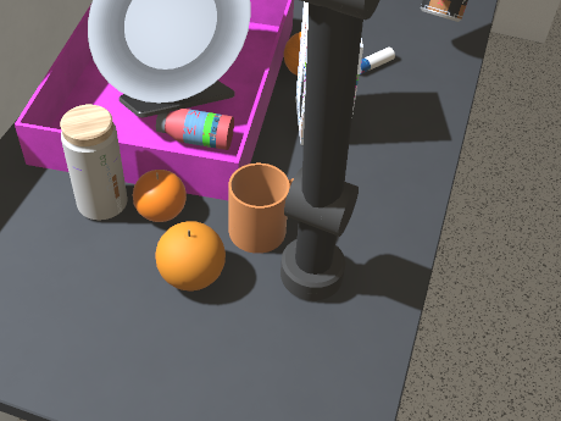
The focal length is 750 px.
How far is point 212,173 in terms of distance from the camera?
967 mm

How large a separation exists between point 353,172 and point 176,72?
11.27 inches

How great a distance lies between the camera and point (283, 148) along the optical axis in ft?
3.514

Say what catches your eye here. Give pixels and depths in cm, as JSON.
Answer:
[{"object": "bottle", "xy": [198, 127], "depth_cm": 102.7}, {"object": "plate", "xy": [168, 20], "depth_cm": 107.1}, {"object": "mug", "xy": [257, 221], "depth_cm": 89.9}, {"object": "battery", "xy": [377, 60], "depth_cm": 118.4}]

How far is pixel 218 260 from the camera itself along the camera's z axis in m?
0.870

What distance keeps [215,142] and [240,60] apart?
0.714 feet

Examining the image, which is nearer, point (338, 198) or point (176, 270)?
point (338, 198)

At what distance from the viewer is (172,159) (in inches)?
37.84

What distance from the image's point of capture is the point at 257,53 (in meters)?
1.206

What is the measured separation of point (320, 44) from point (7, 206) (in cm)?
55.1

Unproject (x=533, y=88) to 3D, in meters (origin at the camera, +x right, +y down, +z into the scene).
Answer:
(0.888, -0.428, 2.651)

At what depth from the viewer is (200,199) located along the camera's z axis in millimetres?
1000

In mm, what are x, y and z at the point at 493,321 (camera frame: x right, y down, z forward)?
(564, 294, 2010)

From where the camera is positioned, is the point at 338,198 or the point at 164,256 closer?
the point at 338,198

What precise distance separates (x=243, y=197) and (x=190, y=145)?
5.79 inches

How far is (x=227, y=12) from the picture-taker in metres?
1.046

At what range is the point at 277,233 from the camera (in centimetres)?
93.2
